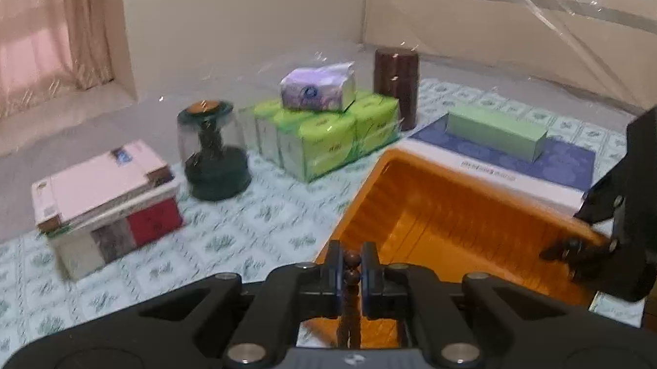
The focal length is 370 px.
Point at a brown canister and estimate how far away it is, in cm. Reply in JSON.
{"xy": [396, 85], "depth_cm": 81.7}
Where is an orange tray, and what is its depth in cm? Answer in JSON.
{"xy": [442, 212], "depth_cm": 40.0}
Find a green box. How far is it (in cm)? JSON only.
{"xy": [496, 134], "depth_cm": 62.5}
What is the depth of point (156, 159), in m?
0.519
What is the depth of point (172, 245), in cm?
49.1
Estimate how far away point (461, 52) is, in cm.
150.6
